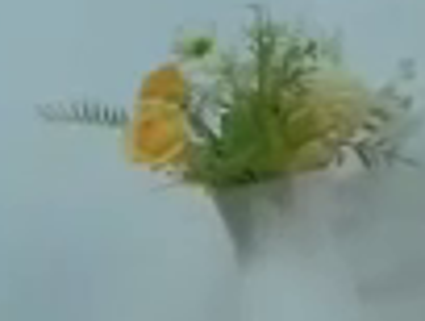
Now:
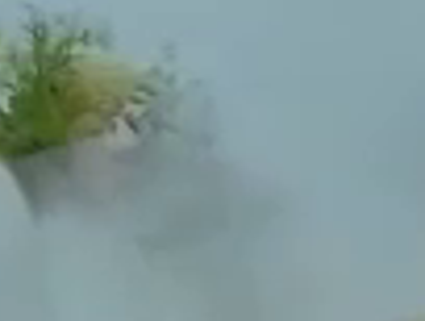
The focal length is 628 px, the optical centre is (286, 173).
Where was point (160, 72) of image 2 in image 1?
[395, 93]
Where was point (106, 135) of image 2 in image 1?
[332, 166]
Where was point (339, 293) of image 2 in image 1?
out of view
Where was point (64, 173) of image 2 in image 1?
[280, 208]
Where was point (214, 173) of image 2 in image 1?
out of view
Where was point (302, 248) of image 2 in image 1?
out of view
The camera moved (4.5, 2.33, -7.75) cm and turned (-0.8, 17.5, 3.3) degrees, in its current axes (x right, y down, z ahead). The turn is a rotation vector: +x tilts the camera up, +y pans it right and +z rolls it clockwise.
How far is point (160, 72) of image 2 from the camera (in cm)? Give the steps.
Same point in image 1: (395, 93)
Lens distortion: small
With the camera's turn undone = (395, 93) rotated by (0.8, -17.5, -3.3) degrees = (197, 84)
Disparity in x = 197 - 160 = 37 px
Pixels from centre = 197 - 286 = -89 px
Depth = (focal length * move right - pixels from centre * move ahead) / disparity = (628 * 4.5 - (-89) * (-7.75)) / 37 = (2826 - 689.75) / 37 = 2136.25 / 37 = 57.7 cm
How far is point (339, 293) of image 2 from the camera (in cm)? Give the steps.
Same point in image 1: out of view, so can't triangulate
Depth ≈ 57.4 cm
